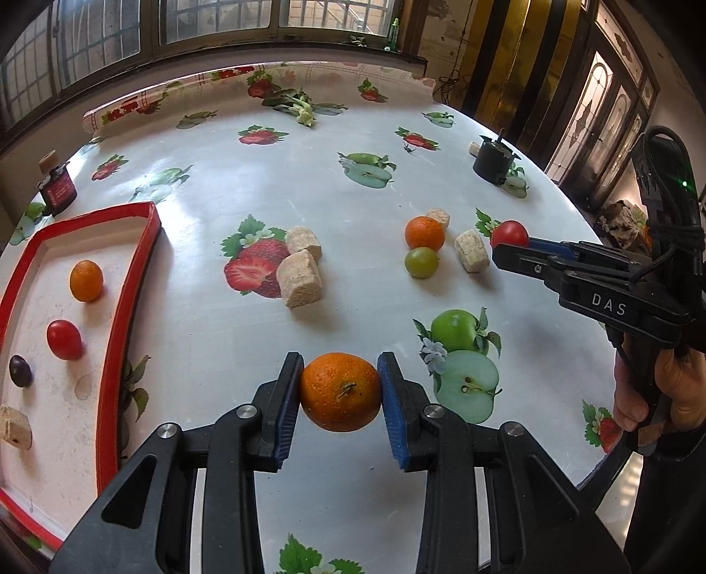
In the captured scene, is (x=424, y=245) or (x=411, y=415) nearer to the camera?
(x=411, y=415)

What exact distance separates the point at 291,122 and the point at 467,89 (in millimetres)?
1332

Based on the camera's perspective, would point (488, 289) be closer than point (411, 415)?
No

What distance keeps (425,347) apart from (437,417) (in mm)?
116

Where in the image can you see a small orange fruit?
[86,280]

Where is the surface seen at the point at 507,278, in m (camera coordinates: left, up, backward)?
(-0.171, 0.011, -0.238)

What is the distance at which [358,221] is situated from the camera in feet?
0.83

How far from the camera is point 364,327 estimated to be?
188 mm

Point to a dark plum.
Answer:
(20, 371)

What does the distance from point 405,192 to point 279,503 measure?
316mm

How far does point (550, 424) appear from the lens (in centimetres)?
15.2

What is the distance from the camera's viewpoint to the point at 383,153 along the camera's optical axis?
353 mm

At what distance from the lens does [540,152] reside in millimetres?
1636

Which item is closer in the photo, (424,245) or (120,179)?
(424,245)

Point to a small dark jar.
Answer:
(58, 191)

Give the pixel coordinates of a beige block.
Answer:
(13, 426)

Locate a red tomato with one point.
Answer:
[63, 338]

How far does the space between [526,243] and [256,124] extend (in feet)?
1.41

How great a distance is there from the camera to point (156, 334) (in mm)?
162

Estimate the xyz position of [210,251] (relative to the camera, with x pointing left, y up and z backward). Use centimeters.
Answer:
(10.9, 3.3, -21.2)

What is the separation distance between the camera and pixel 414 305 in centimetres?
20.5

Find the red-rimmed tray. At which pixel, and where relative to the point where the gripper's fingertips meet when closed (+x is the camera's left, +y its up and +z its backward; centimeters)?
(132, 282), offset (15.2, 4.0, -2.7)

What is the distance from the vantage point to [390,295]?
208 mm
